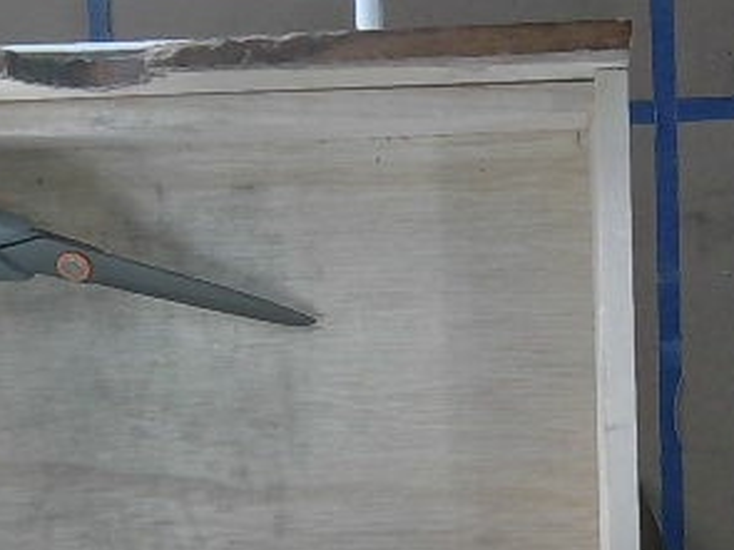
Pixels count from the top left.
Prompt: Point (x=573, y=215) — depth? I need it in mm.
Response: ~389 millimeters.

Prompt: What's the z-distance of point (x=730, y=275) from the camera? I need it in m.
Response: ~0.491 meters.

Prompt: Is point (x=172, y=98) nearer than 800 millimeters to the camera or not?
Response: Yes.

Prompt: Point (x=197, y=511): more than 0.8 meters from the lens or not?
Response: No.

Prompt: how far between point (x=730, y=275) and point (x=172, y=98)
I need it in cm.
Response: ~25.4 centimeters.

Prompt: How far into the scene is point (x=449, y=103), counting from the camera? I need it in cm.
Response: ~36.9 centimeters.

